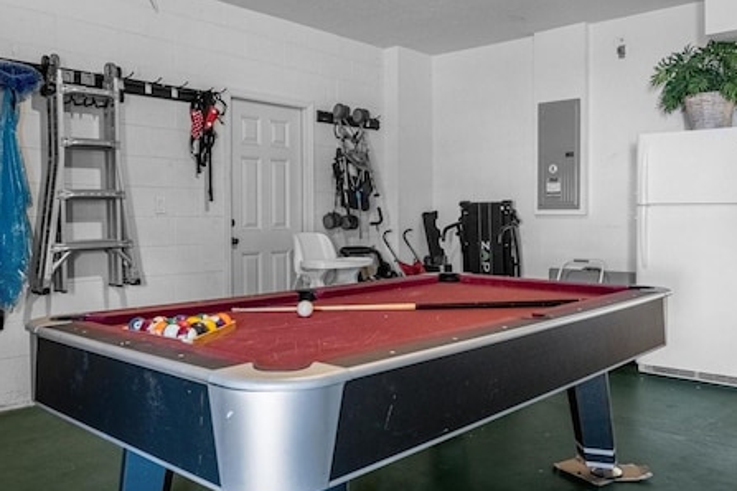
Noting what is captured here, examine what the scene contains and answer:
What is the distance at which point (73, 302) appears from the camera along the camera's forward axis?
4.02 meters

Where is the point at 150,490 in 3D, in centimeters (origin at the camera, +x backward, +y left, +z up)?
(-206, 69, -78)

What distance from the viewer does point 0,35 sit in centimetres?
375

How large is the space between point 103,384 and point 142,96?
324cm

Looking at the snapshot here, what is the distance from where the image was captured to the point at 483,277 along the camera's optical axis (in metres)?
3.27

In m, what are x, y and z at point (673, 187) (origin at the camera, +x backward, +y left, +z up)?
(-4.44, -2.10, 0.40)

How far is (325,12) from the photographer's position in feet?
16.9

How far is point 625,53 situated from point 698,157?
1.38 m

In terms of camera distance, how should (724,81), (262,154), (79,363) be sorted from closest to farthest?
(79,363) → (724,81) → (262,154)

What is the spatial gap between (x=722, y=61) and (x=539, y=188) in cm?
179

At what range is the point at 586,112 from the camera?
17.9 ft

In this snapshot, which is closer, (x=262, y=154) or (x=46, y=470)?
(x=46, y=470)

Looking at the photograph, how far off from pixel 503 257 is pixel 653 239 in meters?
1.46

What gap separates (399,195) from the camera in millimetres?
6168

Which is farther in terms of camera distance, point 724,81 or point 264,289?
point 264,289

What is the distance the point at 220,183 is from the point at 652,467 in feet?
11.1

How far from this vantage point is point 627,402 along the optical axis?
12.7ft

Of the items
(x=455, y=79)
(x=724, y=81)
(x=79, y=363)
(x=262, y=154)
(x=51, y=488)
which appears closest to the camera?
(x=79, y=363)

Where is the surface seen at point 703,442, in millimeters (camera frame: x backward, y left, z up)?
(-3168, -1655, -974)

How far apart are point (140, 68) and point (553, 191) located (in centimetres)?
349

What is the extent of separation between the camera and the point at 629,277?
502 cm

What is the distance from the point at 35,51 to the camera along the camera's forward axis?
3890 mm
